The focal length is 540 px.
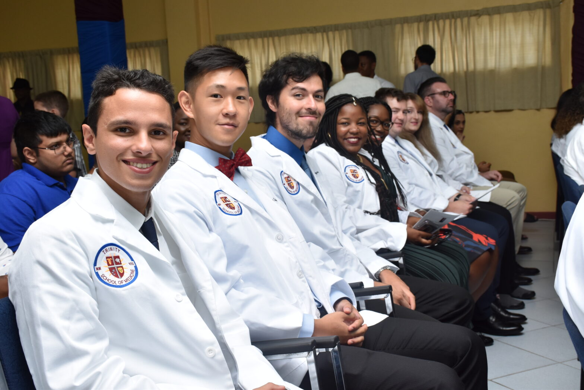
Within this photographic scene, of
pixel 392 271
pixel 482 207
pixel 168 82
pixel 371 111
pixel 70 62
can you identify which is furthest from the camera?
pixel 70 62

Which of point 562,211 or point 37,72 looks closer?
point 562,211

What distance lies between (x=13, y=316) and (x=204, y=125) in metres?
0.88

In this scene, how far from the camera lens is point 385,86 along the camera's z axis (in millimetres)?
5512

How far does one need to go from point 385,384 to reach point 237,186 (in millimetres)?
712

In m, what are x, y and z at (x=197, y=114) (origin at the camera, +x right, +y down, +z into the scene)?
(-0.30, -0.26, 1.72)

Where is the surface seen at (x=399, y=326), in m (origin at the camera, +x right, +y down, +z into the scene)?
(0.35, 0.43, 1.75)

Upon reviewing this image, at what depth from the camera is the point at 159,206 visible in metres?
1.33

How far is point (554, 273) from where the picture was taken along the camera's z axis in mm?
3947

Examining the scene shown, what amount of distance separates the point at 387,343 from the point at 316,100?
102 cm

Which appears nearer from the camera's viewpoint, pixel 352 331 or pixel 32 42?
pixel 352 331

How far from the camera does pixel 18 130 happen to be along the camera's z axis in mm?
2281

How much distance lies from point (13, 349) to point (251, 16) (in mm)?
6247

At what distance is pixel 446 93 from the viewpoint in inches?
166

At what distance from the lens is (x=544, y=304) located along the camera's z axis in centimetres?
330

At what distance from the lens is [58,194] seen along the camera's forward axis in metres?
2.23

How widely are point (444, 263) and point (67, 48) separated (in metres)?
6.44

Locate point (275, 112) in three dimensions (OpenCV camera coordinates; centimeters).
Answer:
(-7, -34, 222)

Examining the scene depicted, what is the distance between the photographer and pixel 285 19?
656 centimetres

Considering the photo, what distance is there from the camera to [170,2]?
6.69 meters

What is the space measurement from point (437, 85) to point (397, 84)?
2014 millimetres

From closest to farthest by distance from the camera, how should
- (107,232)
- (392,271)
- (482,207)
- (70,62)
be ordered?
1. (107,232)
2. (392,271)
3. (482,207)
4. (70,62)

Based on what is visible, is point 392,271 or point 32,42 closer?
point 392,271
